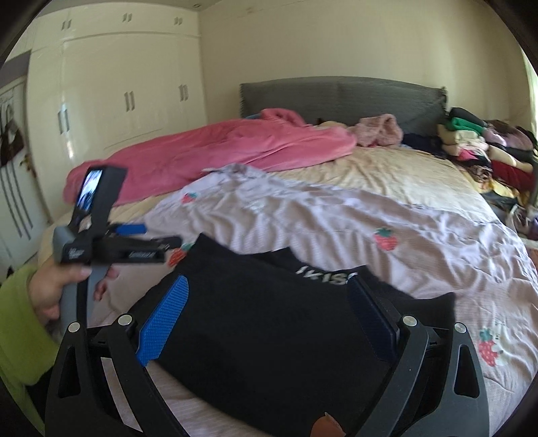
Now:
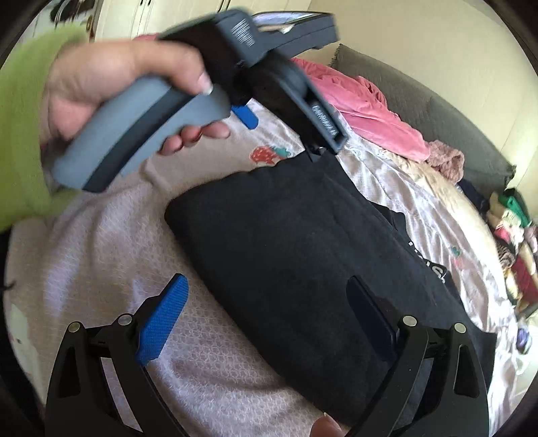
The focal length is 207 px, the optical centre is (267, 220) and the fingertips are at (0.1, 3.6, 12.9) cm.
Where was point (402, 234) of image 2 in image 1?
[291, 265]
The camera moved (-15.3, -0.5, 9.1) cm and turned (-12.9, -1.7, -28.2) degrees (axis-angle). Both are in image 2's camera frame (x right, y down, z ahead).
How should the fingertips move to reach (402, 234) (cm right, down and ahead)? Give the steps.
Same point in image 1: (291, 265)
Lens distortion: too large to triangulate
Depth ≈ 23.3 cm
Right of the camera ≈ 18.2 cm
Down from the camera ≈ 1.9 cm
Offset = (right, down, depth) − fingertips = (18.2, 1.9, 23.3) − (0.1, 3.6, 12.9) = (18.1, -1.7, 10.4) cm
Between the fingers? no
